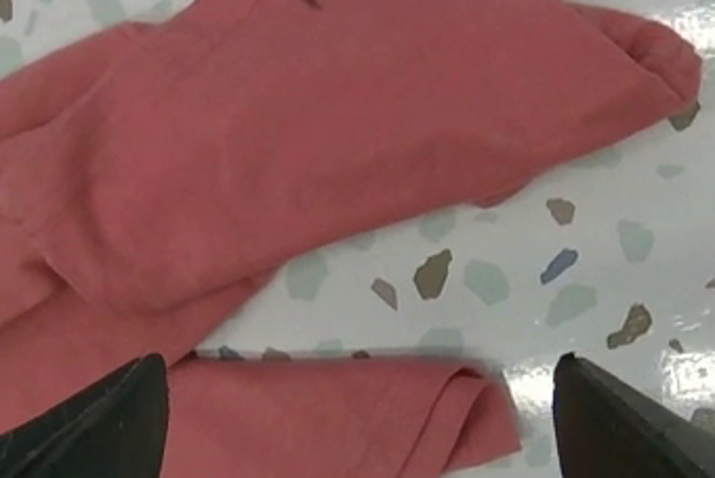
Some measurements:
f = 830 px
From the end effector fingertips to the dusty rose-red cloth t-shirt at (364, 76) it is 15.4 centimetres.
